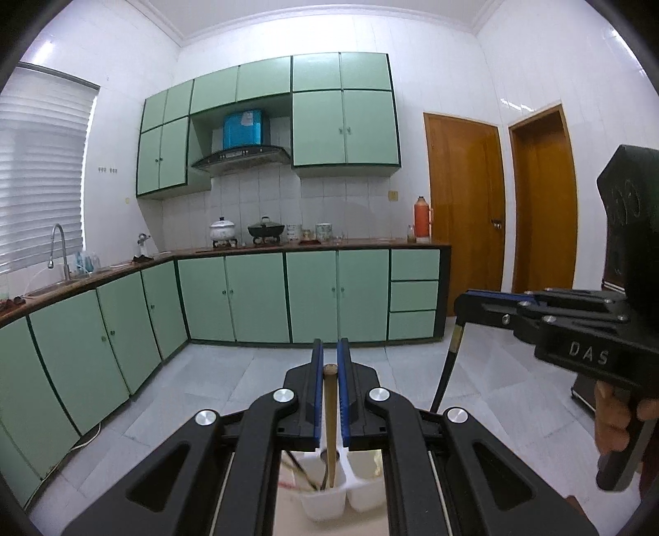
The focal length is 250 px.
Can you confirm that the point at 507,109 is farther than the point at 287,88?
Yes

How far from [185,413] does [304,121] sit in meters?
2.047

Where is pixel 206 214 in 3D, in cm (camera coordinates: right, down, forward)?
(-118.1, -64.2, 218.2)

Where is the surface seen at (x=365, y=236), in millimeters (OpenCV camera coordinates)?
(325, -385, 2169)

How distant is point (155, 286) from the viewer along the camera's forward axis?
4.947 feet

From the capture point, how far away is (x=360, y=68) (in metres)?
1.415

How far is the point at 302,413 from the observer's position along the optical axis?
7.8 cm

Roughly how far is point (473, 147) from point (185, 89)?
2.738m

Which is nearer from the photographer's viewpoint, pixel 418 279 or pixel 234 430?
pixel 234 430

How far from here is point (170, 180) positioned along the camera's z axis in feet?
5.556

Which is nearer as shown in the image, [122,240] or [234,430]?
[234,430]

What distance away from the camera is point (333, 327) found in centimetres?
182.9

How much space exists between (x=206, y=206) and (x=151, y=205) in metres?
0.622

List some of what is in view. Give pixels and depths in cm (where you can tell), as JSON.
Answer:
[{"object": "black chopstick", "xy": [447, 371], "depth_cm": 22.1}, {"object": "light wooden chopstick", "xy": [330, 421]}, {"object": "white utensil holder", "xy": [325, 501]}]

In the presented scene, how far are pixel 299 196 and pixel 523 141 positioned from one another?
2.364m

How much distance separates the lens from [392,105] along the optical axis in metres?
1.492

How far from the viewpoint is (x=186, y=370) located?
152.2 centimetres

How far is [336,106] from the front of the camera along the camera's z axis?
4.987 feet
